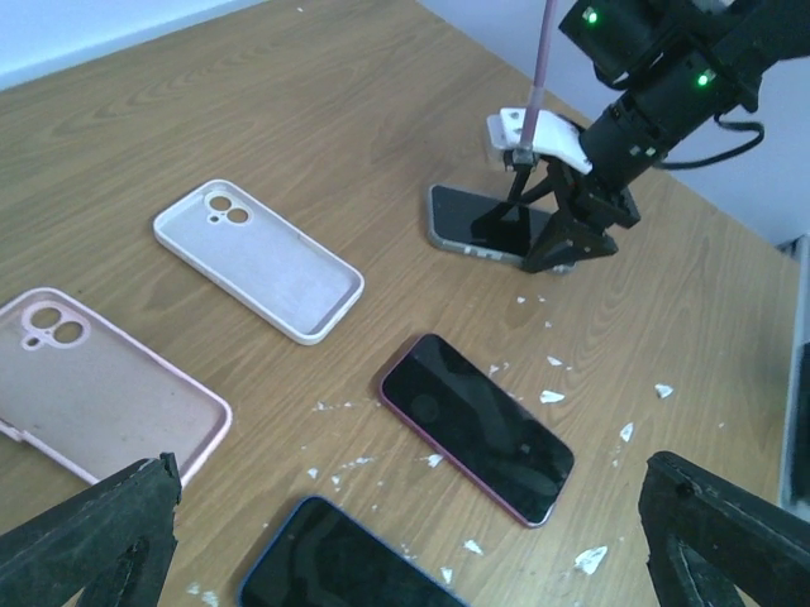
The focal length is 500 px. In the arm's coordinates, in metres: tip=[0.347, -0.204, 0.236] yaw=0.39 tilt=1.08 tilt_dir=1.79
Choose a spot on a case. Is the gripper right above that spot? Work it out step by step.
Case: at (220, 230)
Going straight down, the gripper lands at: (283, 593)
Error right in the image ≈ -0.079 m
Error up in the image ≈ 0.241 m
Image right, in the arm's axes = (cos(yaw), sin(yaw)) = (cos(0.39), sin(0.39)) = (0.925, 0.380)
Image up, in the arm's axes = (-sin(yaw), cos(yaw)) = (-0.380, 0.925)
Move = error right · image right + error up · image up = -0.079 · (0.925, 0.380) + 0.241 · (-0.380, 0.925) = (-0.165, 0.193) m
Goal = tip + move = (0.347, -0.204) + (-0.165, 0.193) = (0.182, -0.011) m
Distance to move = √((-0.165)² + 0.193²) = 0.254 m
Lined up (within 0.02 m)? 0.254 ≥ 0.02, so no
